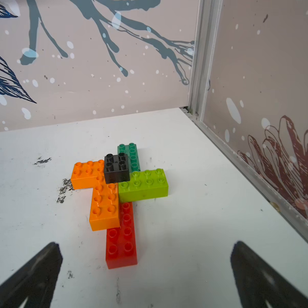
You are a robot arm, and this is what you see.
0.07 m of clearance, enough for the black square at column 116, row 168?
Yes.
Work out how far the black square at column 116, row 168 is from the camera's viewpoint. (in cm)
Depth: 22.4 cm.
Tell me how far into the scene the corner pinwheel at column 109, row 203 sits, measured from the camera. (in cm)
20.3 cm, roughly.
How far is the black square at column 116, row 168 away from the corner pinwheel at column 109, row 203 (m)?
I'd say 0.042 m.
